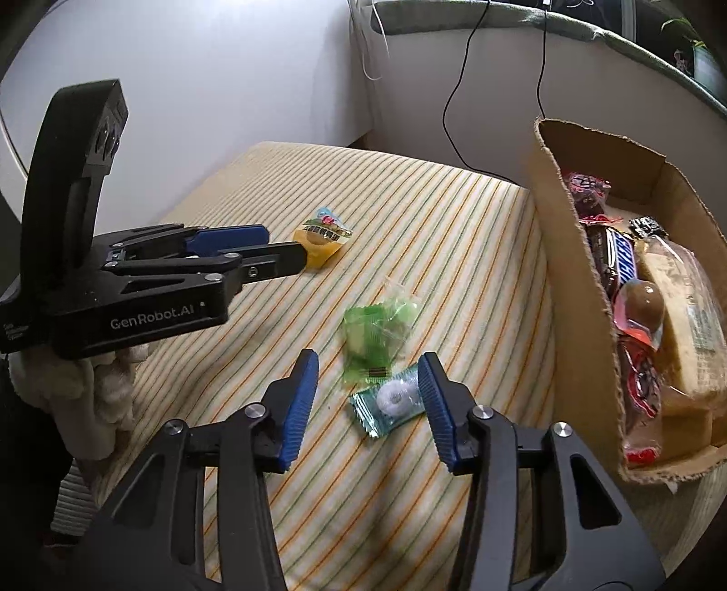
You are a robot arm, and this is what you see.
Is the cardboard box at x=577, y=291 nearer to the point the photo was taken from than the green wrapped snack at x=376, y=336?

yes

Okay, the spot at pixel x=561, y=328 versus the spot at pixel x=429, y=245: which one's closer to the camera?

spot at pixel x=561, y=328

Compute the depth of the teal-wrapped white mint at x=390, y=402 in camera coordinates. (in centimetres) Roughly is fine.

13

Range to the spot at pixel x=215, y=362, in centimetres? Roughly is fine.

16

